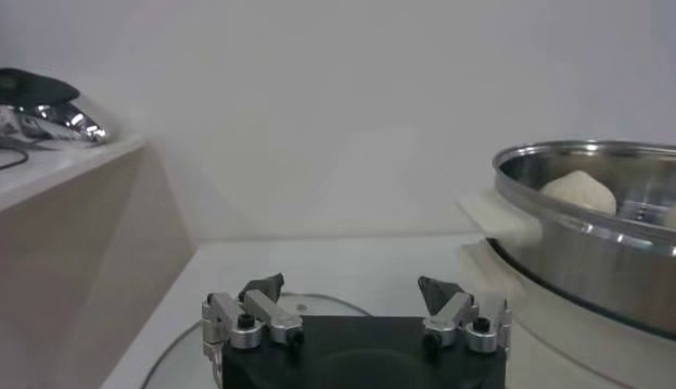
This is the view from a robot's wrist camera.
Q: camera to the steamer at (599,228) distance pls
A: 9.3 inches.
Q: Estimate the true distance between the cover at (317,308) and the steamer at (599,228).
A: 13.7 inches.
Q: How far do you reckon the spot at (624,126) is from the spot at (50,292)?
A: 45.1 inches.
